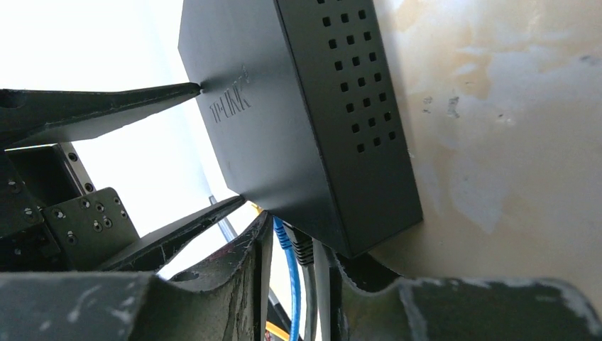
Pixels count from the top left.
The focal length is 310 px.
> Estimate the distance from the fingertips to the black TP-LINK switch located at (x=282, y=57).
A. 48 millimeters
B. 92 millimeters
B
